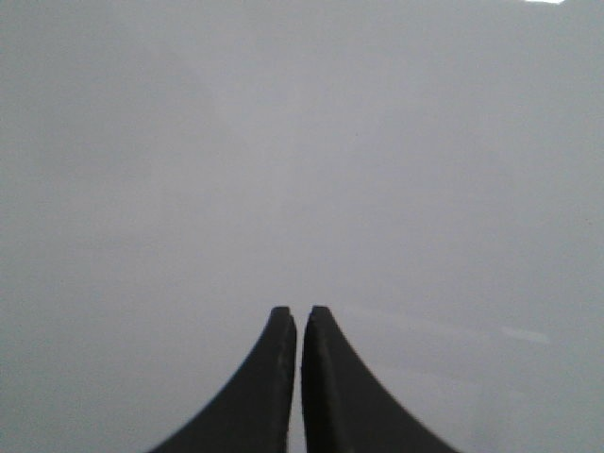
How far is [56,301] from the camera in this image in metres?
0.314

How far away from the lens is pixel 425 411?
29.7cm

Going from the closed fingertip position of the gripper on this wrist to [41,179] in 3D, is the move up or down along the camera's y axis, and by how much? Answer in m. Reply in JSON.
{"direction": "up", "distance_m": 0.052}

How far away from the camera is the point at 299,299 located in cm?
30.7

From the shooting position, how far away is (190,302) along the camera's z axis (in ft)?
1.011

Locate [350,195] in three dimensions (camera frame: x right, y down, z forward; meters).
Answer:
(0.031, -0.008, 0.302)

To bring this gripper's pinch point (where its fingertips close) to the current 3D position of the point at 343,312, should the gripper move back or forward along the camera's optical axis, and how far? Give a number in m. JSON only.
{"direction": "forward", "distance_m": 0.188}

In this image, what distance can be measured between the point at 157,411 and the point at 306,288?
128 mm

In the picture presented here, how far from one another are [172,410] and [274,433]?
0.279 m

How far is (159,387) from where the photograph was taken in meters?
0.312

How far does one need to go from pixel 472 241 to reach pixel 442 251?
0.066 ft

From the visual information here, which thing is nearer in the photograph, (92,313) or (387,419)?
(387,419)

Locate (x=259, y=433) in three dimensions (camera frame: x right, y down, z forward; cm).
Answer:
(-0.6, 3.1, 6.5)

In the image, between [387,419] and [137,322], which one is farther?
[137,322]

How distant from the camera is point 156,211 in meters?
0.310

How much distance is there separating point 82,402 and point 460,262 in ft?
0.870

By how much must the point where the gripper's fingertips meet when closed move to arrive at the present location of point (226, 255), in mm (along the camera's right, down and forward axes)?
(-50, -1, 192)

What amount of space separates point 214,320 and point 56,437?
13.1 cm

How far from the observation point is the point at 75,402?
0.313 meters

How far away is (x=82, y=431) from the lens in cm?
31.1

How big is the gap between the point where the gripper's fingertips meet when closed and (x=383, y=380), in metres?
0.212

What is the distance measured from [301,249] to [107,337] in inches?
5.64

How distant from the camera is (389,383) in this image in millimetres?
305

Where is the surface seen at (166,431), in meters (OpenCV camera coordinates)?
(-0.090, 0.148, 0.309)
